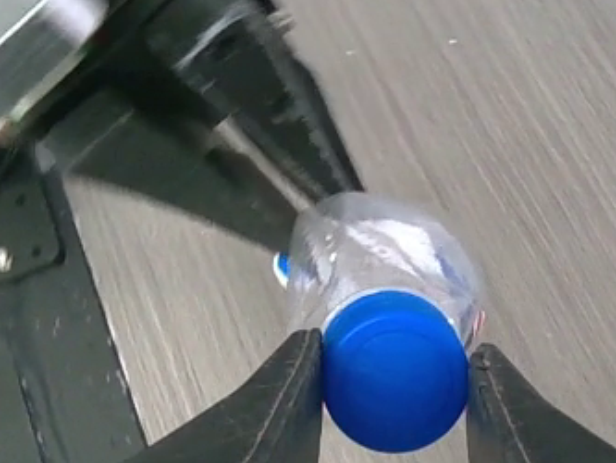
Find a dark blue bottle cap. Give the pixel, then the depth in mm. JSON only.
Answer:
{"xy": [393, 371], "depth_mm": 137}

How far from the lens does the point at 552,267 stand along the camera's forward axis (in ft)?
1.449

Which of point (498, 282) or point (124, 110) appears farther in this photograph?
point (498, 282)

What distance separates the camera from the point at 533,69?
1.604ft

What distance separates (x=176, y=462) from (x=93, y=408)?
402 millimetres

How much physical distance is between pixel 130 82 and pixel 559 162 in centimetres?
35.1

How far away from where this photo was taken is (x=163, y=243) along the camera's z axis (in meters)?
0.489

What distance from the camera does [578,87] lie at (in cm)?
47.9

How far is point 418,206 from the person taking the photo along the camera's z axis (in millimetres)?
469

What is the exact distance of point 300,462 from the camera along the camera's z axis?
11.3cm

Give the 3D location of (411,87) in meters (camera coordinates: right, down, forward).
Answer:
(0.072, -0.098, 0.498)

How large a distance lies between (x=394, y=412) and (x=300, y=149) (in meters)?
0.092

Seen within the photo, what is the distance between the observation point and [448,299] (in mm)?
176

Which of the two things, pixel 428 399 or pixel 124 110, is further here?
pixel 124 110

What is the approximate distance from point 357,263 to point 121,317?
1.042 ft

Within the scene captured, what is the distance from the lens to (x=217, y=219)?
0.698 feet

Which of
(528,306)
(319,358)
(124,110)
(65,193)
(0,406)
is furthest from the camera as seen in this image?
(65,193)

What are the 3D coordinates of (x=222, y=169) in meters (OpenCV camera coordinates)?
(-0.023, -0.017, 0.210)
